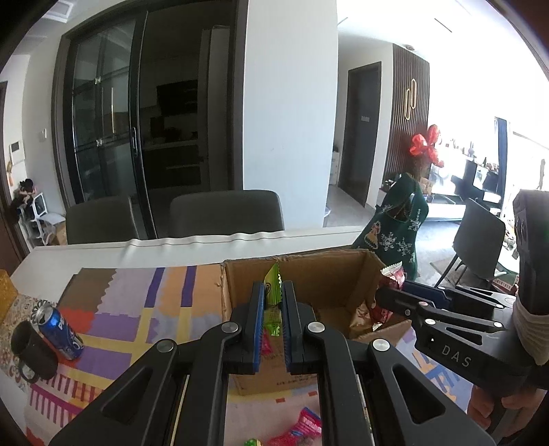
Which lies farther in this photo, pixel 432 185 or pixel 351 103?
pixel 351 103

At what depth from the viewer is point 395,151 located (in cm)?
211.6

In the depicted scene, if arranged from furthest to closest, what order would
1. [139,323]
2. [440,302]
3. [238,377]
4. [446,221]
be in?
[446,221] > [139,323] > [238,377] > [440,302]

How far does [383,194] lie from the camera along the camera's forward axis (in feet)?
7.40

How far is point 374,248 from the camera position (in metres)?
0.39

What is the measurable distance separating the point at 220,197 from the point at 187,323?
1.353 feet

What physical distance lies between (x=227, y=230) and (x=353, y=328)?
47.9cm

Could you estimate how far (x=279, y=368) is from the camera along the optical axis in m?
0.18

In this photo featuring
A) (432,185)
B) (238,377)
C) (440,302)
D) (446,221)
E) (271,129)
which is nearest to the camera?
(440,302)

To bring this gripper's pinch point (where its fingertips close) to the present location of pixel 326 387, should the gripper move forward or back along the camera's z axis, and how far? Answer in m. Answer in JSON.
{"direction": "back", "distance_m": 0.080}

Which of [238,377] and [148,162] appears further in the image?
[148,162]

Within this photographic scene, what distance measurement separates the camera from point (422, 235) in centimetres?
214.4

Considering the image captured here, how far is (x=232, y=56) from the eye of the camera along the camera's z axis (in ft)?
3.06

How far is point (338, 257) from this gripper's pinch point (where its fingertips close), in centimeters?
20.8

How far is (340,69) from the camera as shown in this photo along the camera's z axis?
269.0cm

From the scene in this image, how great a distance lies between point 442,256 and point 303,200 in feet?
5.81

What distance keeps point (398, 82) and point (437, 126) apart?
2.828 feet

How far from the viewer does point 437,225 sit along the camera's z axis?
95.16 inches

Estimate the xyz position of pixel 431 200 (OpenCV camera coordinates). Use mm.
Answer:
(2077, -433, 2155)

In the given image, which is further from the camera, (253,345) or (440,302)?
(440,302)

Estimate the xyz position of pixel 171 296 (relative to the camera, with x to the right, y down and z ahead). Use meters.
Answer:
(-0.218, 0.138, 0.406)

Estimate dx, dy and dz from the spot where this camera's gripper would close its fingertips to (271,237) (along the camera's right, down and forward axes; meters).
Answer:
(0.000, -0.022, 0.508)

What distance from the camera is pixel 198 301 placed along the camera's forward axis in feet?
1.32

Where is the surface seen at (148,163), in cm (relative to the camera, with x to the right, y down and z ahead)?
(-196.0, -111.2, 281.5)

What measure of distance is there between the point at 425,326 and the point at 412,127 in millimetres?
2841

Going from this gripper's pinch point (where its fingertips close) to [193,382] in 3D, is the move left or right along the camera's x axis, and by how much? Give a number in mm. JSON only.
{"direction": "left", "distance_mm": 23}

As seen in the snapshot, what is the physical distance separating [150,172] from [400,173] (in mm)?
3672
